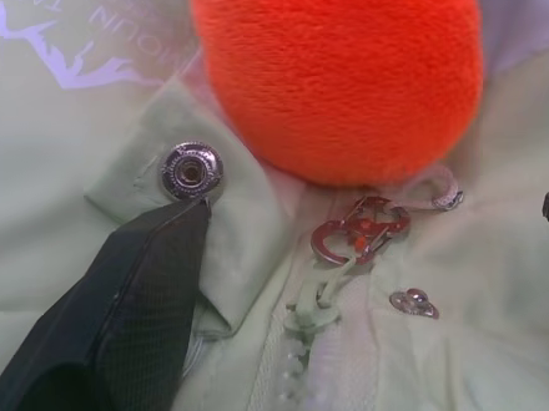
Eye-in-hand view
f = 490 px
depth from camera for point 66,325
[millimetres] It's roughly 65 millimetres from the lens.
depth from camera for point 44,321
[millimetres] It's roughly 67 millimetres from the lens.
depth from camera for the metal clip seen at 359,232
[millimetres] It's roughly 120 millimetres from the lens.
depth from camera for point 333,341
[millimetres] It's roughly 95 millimetres from the lens.
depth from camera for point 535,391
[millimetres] It's roughly 82 millimetres from the lens.
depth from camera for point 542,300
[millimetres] It's roughly 98 millimetres from the lens.
